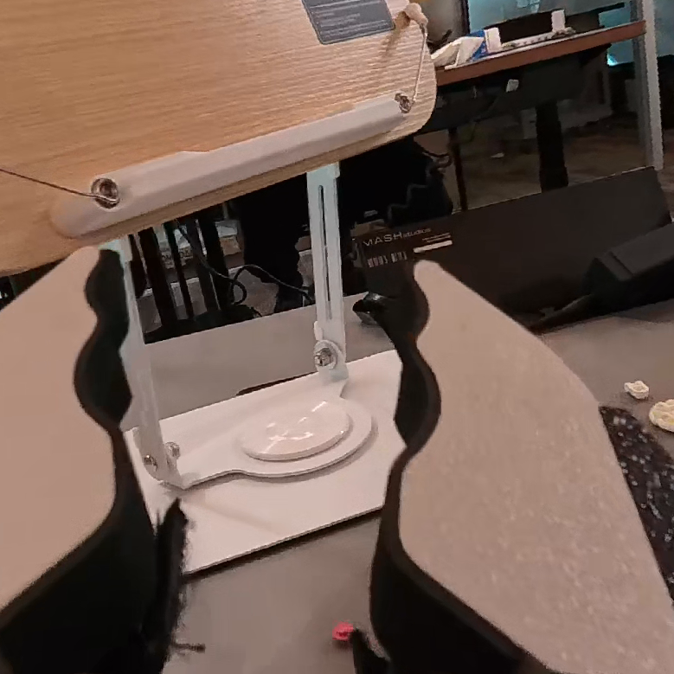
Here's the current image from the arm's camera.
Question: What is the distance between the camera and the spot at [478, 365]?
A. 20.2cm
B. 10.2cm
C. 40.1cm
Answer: B

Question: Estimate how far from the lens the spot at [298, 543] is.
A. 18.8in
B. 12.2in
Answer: B

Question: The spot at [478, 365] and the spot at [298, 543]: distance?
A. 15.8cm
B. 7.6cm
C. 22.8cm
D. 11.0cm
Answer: C

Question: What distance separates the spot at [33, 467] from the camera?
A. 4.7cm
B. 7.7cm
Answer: B

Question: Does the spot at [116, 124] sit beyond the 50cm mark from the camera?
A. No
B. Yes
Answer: A

